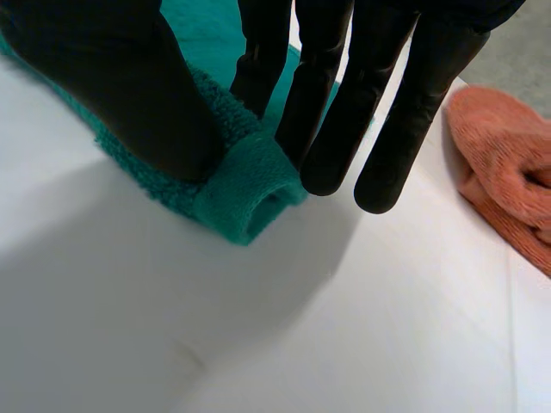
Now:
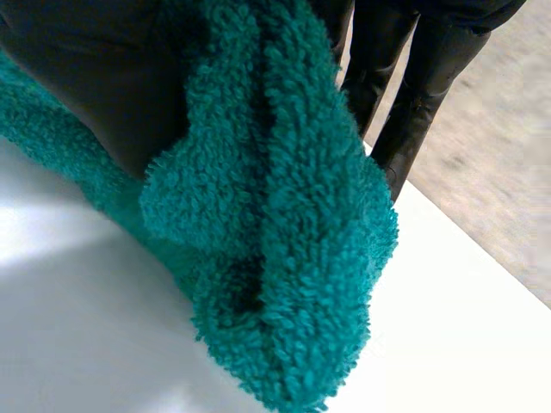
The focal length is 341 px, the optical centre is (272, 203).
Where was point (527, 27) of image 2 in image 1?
out of view
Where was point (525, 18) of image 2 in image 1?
out of view
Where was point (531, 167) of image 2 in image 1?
out of view
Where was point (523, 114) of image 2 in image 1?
out of view
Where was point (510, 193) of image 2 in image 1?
out of view
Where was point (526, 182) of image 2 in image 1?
out of view
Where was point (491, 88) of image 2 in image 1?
out of view
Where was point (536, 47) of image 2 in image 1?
out of view
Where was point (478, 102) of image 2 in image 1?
out of view
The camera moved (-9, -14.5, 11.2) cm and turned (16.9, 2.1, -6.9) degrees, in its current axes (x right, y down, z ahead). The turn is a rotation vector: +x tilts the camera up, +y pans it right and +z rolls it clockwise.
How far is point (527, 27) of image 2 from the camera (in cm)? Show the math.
In image 1: out of view, so can't triangulate
Depth ≈ 47.3 cm
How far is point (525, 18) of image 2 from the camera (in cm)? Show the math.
In image 1: out of view, so can't triangulate
Depth ≈ 47.3 cm
